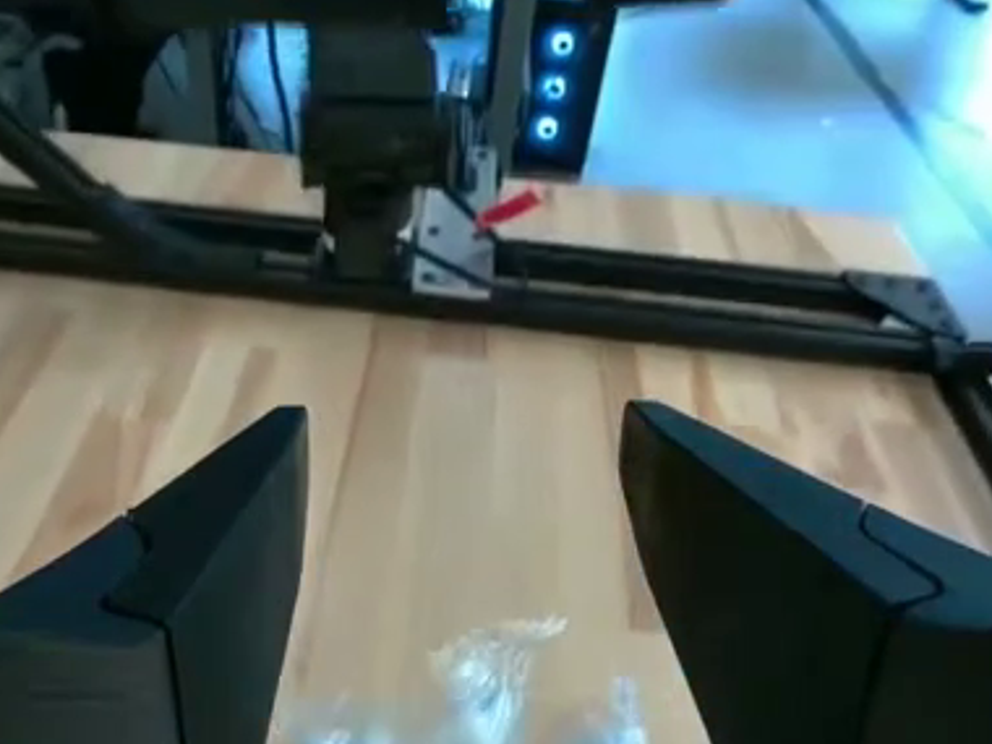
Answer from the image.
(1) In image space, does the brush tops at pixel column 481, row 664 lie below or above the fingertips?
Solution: below
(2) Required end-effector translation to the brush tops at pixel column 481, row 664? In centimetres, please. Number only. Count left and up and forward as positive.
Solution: -2.5, -22.0, 19.3
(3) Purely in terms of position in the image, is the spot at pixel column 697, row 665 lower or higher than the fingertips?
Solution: lower
